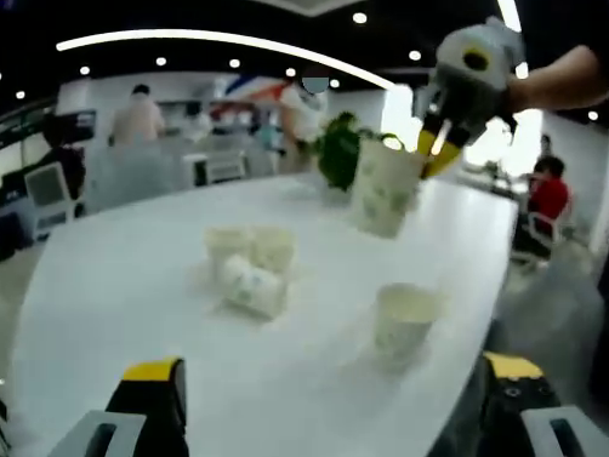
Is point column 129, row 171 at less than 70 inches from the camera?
yes
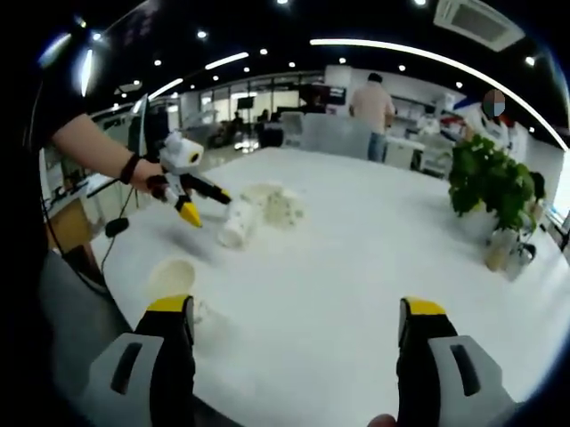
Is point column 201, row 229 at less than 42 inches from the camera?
yes
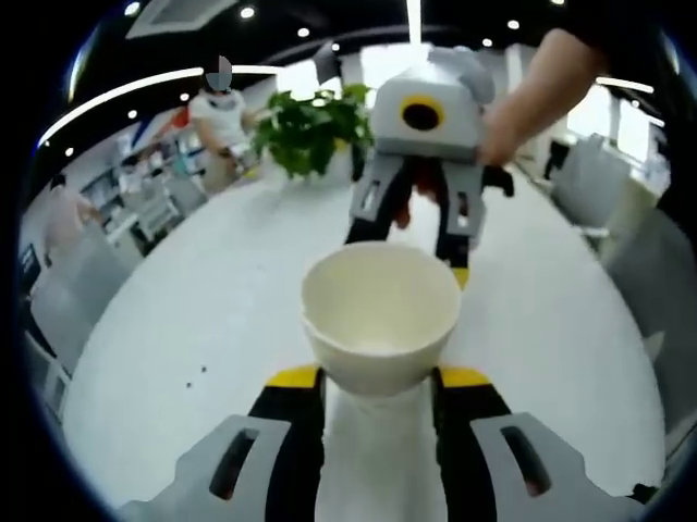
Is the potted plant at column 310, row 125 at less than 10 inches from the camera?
no
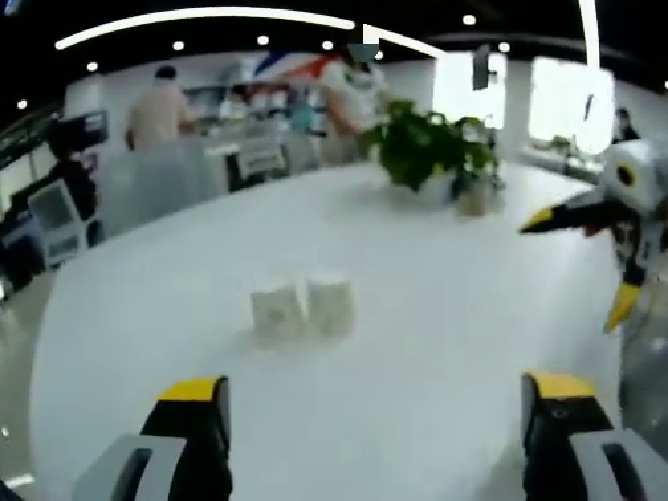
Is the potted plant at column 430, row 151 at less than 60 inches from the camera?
yes
